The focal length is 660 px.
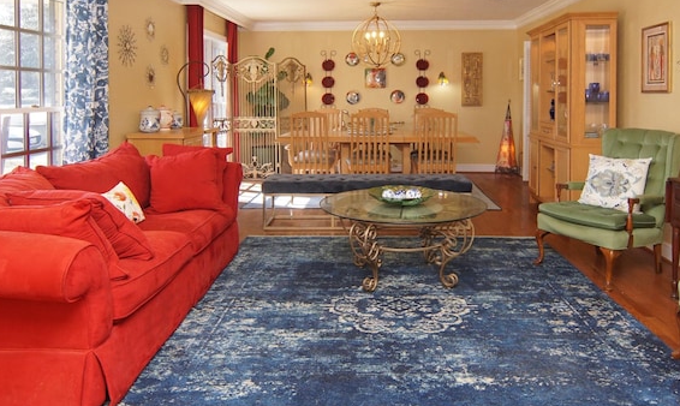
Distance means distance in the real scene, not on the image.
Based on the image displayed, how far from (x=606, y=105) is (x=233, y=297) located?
159 inches

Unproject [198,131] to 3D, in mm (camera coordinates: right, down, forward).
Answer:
(-1506, -763, 7056)

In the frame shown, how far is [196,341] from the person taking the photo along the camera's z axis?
336 centimetres

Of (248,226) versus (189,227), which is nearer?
(189,227)

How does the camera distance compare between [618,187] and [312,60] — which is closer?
[618,187]

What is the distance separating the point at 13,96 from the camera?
15.4 ft

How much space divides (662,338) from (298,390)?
1937 millimetres

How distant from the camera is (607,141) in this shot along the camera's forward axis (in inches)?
209

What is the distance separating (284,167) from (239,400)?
7871 mm

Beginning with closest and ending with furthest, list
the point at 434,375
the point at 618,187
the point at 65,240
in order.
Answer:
the point at 65,240
the point at 434,375
the point at 618,187

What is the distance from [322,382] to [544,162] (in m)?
5.08

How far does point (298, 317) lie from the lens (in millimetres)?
3714

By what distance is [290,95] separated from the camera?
426 inches

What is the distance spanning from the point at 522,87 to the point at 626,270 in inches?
241

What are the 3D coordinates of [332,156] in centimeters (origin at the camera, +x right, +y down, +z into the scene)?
(-9, -52, 741)

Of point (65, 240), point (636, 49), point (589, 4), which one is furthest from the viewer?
point (589, 4)

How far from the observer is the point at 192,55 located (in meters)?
8.16

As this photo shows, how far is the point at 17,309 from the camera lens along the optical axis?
99.2 inches

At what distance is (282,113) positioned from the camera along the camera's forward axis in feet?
35.3

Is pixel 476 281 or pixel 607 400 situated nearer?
pixel 607 400

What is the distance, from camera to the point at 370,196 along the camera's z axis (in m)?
4.98

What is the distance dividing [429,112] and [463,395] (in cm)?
498

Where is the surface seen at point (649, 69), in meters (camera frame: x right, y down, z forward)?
(2.57, -1.11, 5.45)
